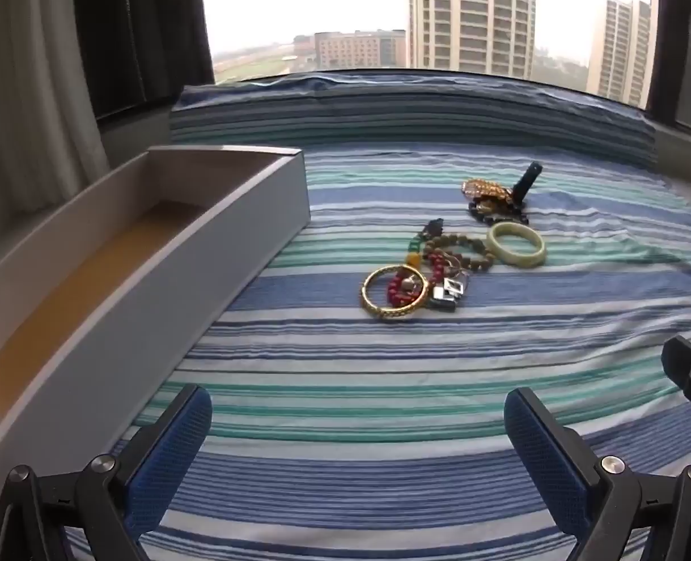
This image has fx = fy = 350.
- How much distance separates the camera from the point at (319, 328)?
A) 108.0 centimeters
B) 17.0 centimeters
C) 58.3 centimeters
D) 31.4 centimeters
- D) 31.4 centimeters
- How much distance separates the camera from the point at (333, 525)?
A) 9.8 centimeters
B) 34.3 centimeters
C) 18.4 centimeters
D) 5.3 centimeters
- C) 18.4 centimeters
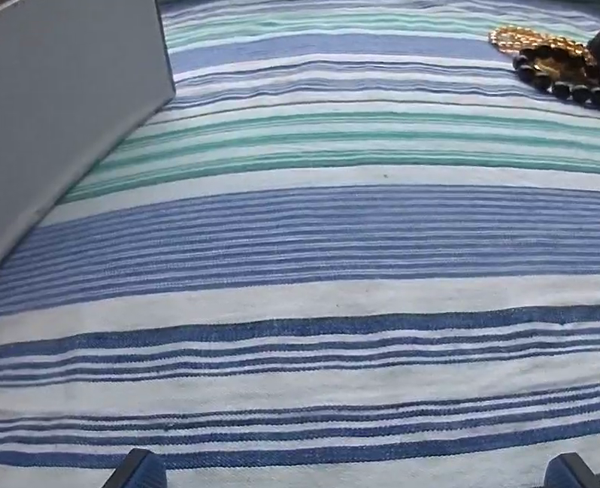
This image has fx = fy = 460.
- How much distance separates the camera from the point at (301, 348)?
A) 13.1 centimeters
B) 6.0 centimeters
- A) 13.1 centimeters
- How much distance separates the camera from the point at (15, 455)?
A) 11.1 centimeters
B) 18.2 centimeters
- A) 11.1 centimeters
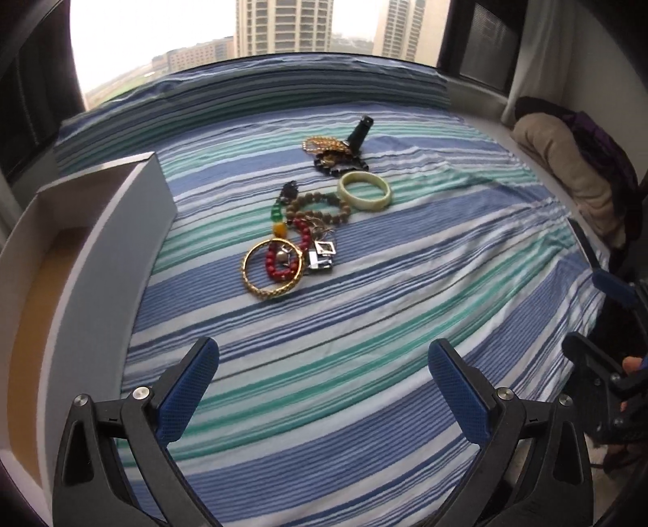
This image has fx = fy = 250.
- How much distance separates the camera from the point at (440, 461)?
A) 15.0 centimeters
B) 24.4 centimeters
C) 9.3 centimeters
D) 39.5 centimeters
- A) 15.0 centimeters
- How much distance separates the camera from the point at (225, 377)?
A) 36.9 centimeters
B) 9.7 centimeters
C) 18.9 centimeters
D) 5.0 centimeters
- C) 18.9 centimeters
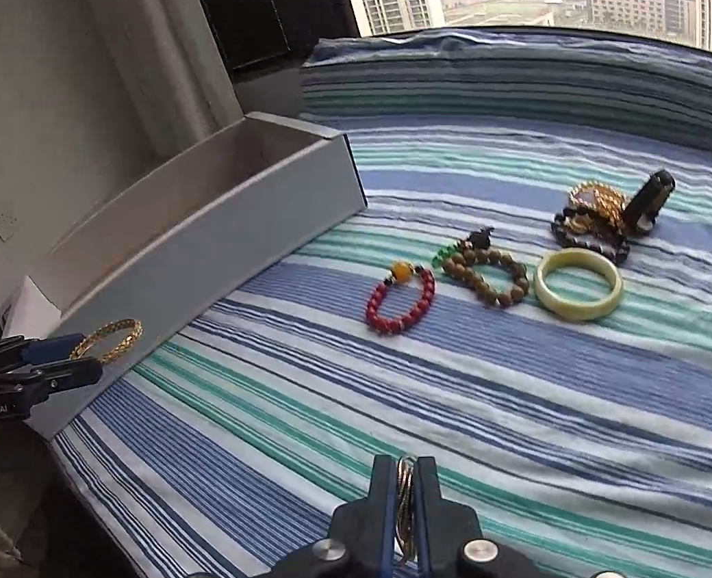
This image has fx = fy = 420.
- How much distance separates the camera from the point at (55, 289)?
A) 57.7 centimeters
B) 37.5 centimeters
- A) 57.7 centimeters
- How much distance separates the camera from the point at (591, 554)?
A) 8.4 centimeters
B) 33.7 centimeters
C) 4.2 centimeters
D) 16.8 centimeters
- D) 16.8 centimeters
